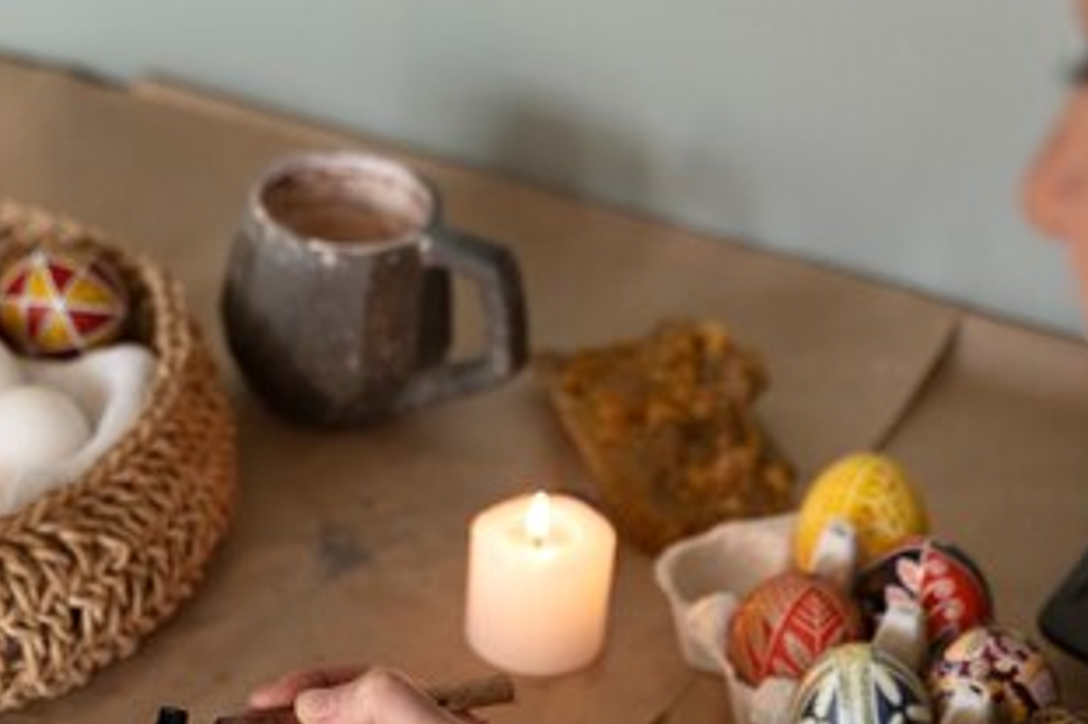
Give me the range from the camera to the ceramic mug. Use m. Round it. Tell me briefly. Roughly 1.5m.
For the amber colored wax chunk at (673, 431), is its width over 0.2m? nope
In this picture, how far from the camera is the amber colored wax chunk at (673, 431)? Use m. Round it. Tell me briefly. Around 1.5m.
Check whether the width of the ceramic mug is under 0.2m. yep
